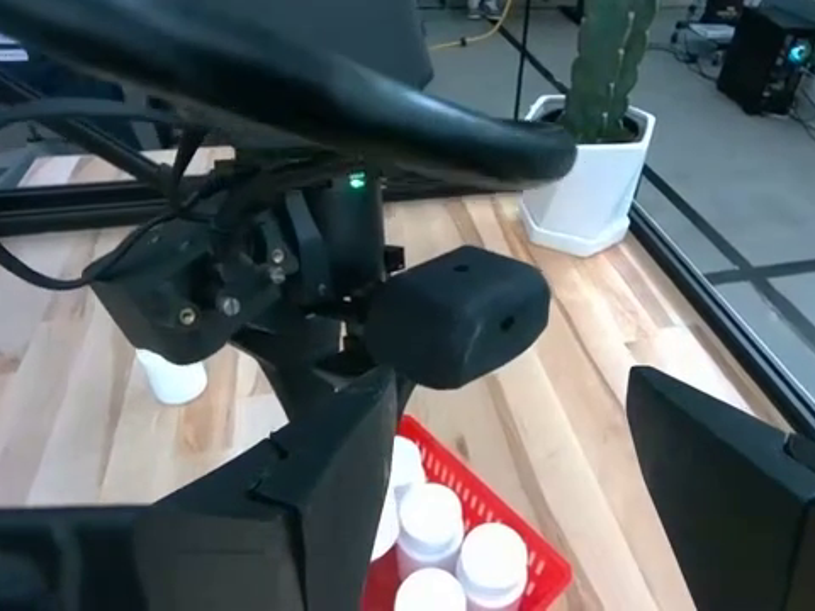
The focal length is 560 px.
1. How far left/right must the TCP travel to sit in line with the red basket at pixel column 447, row 472? A rough figure will do.
left 3cm
2. The bottle at pixel column 493, row 566 — how far ahead of the fingertips along the approach axis? A rough figure will do.
approximately 13cm
3. What's the along-axis gap between the gripper tips and the red basket at pixel column 447, row 472? A rough figure will do.
approximately 20cm
4. Up or down, and how much, to bring the fingers in line with the bottle at pixel column 493, row 566 in the wrist camera picture? A rough figure will do.
down 18cm
5. For pointing straight at the red basket at pixel column 447, row 472, is the needed shift up or down in the camera frame?
down
